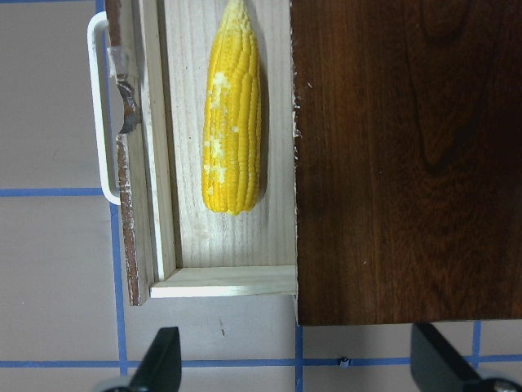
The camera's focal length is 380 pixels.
In the tool frame, where vertically is the handle compared with the gripper's line of pointing?
Answer: Up by 186 mm
If the gripper were to line up with the handle, would it shift left or right?
Answer: Left
Along the direction of approach, how far does the handle lie ahead of the tips?
Answer: 183 mm
